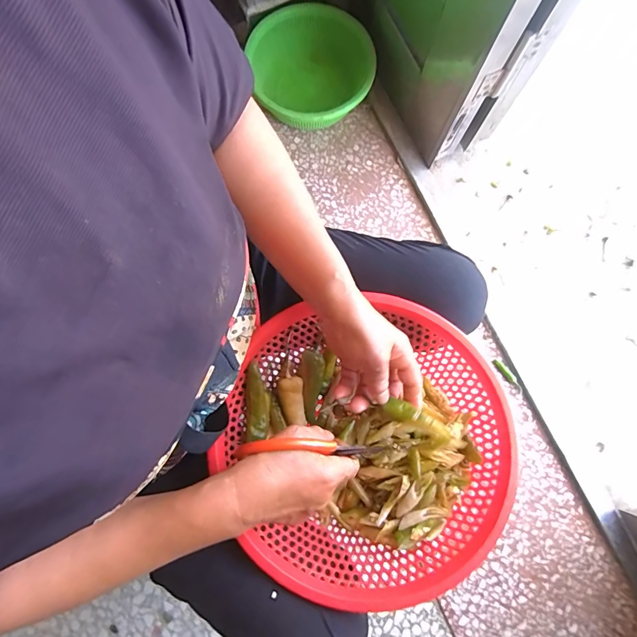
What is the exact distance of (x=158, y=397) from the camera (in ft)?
0.846

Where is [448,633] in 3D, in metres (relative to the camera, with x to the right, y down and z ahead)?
(0.243, 0.593, 0.752)

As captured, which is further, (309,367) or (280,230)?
(309,367)

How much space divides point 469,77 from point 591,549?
0.968 m

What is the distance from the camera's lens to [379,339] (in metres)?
0.362

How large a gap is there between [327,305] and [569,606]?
83.3 centimetres

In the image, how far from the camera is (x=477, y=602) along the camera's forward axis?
2.511 feet

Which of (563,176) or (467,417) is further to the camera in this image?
(563,176)

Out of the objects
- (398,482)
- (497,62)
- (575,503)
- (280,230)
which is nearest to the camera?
(280,230)

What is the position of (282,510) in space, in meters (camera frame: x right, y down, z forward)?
(-0.031, 0.163, 0.339)

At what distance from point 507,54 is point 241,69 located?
0.536 m

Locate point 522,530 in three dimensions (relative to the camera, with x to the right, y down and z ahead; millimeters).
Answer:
(399, 416, 791)

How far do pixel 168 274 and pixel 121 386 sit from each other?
7.3 centimetres

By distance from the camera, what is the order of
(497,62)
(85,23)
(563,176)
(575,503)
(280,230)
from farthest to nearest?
(563,176)
(575,503)
(497,62)
(280,230)
(85,23)

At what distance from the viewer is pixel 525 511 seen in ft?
2.620

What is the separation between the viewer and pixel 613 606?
76.8cm

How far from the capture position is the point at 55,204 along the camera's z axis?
18.0 cm

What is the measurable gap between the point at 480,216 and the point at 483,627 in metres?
0.827

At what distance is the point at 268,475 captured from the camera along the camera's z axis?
0.329m

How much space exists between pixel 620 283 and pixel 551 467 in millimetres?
446

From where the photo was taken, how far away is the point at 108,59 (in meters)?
0.188

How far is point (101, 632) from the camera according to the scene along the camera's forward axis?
0.744m

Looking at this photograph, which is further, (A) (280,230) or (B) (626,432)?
(B) (626,432)
